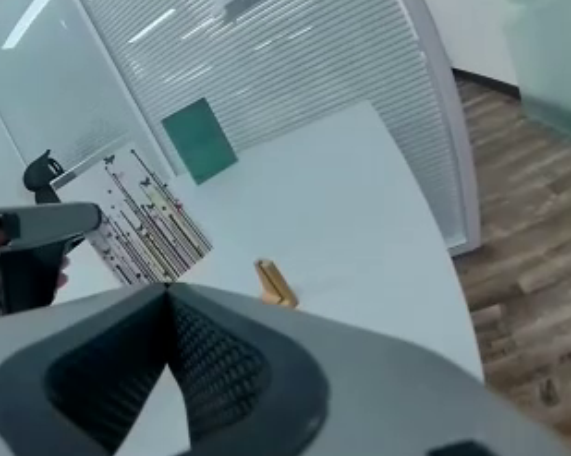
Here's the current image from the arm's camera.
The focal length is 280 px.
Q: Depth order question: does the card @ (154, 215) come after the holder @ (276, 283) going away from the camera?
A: nope
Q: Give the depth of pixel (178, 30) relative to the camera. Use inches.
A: 31.8
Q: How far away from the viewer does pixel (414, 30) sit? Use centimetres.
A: 78.4
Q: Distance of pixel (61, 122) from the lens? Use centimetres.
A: 107.9
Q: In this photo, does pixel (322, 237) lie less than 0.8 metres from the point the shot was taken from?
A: yep
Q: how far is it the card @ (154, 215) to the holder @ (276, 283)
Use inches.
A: 6.2
